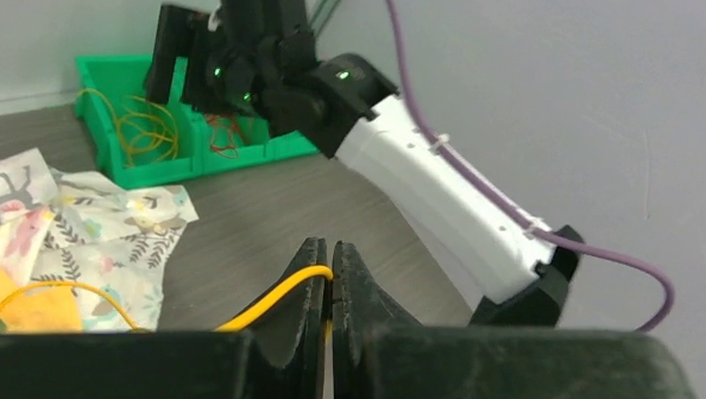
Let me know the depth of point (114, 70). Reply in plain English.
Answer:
The camera sees point (114, 70) at a depth of 68.7 centimeters.
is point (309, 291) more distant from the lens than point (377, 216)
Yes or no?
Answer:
No
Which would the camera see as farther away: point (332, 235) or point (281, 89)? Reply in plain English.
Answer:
Of point (332, 235) and point (281, 89), the more distant from the viewpoint is point (332, 235).
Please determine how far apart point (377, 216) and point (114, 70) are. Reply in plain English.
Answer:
Taking depth into account, point (377, 216) and point (114, 70) are 46.4 centimeters apart.
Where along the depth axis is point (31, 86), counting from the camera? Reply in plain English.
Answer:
From where the picture was taken, point (31, 86) is about 66.4 centimeters away.
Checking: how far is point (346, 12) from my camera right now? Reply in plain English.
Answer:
The distance between the lens and point (346, 12) is 90.9 centimeters.
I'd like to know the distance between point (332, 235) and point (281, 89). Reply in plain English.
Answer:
The distance of point (332, 235) from point (281, 89) is about 41.9 centimeters.
